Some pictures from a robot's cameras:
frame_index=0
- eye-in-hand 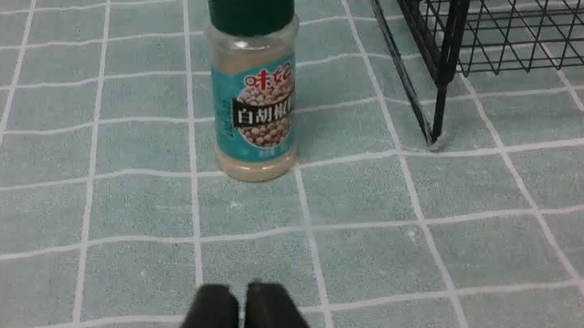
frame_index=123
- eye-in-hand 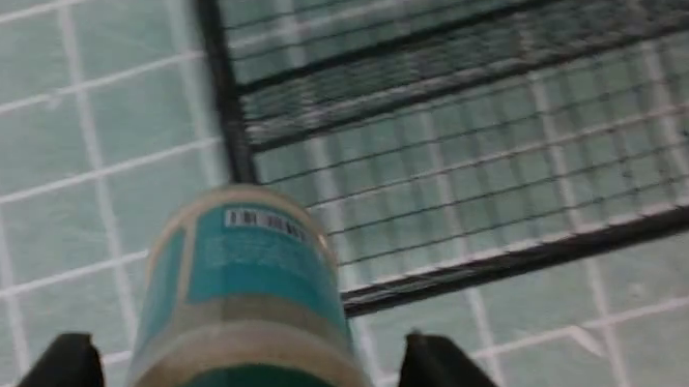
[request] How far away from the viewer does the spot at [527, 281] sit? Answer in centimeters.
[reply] 40.4 cm
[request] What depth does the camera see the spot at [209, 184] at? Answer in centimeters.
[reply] 39.8 cm
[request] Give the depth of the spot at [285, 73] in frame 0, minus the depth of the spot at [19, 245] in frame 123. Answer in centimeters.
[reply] -9.2 cm
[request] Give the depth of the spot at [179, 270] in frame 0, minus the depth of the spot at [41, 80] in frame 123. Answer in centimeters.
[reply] -10.7 cm
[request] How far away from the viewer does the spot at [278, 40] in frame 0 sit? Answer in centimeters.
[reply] 28.4 cm
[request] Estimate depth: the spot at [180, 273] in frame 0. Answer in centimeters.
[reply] 28.8 cm
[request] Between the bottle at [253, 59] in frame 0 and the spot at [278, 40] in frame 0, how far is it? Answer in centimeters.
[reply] 1.2 cm
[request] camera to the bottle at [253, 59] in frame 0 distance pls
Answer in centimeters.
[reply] 28.4 cm
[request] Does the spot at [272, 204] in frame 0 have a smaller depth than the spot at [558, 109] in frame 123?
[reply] Yes
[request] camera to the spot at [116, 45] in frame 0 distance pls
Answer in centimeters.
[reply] 40.4 cm
